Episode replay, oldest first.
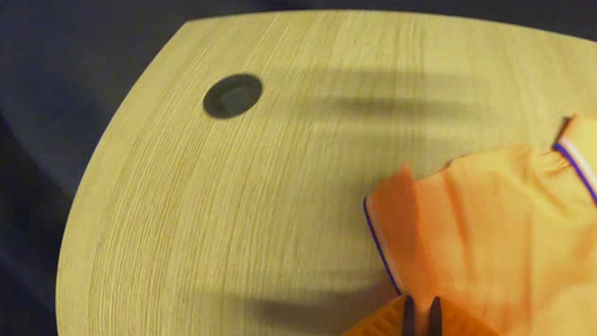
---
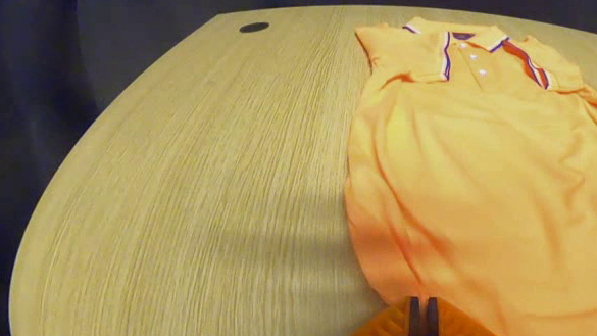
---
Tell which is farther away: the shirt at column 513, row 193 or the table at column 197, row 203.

the table

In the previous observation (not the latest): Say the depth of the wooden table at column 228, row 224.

The depth is 8.6 inches.

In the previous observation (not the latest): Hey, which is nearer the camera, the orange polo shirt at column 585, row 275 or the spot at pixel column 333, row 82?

The orange polo shirt at column 585, row 275 sits closer.

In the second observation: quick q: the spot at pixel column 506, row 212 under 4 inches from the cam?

no

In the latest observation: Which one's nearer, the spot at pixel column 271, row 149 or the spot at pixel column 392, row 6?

The spot at pixel column 271, row 149 is in front.

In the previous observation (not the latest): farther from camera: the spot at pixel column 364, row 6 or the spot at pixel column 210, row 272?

That's the spot at pixel column 364, row 6.

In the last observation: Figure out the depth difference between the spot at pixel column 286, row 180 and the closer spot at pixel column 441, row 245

2.8 inches, approximately.

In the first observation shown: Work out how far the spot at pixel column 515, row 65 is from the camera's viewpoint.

I'd estimate 9.0 inches.

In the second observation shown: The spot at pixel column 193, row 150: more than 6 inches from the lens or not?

yes

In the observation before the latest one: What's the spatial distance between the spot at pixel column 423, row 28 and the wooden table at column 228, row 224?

roughly 10.4 inches

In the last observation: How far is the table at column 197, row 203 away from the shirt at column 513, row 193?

It's about 10.0 inches.

